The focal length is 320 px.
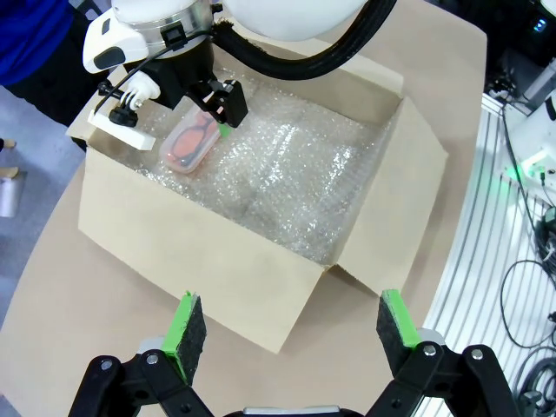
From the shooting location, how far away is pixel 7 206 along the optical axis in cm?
141.2

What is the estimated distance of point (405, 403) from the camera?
72 mm

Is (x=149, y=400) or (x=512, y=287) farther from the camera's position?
(x=512, y=287)

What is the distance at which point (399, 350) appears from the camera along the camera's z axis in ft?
0.34

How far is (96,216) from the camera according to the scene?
38.8 centimetres

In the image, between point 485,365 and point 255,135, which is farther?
point 255,135

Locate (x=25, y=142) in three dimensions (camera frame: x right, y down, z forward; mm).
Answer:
(-1649, -466, 1550)

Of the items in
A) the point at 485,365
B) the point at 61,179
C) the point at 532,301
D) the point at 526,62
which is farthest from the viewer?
the point at 526,62

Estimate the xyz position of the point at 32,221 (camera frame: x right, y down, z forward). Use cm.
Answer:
(-137.1, 4.8, 138.4)

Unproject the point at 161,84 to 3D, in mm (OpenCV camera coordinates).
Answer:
(-107, -118, 258)

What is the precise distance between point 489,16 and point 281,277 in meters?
1.80

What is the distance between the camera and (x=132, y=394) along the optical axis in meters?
0.09

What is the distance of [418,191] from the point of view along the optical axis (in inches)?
14.93

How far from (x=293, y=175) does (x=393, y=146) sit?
0.487 feet

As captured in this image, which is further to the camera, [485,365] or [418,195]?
[418,195]

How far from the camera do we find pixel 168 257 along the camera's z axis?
36.4 cm

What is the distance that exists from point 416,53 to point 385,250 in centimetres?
44.5

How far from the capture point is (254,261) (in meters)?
0.33

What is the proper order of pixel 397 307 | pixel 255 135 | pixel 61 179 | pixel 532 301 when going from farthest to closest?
pixel 61 179 → pixel 532 301 → pixel 255 135 → pixel 397 307

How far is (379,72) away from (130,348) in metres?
0.52

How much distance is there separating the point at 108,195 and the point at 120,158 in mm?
94

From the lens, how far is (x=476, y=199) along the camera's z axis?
23.98 inches

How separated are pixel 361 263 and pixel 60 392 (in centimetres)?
48.3
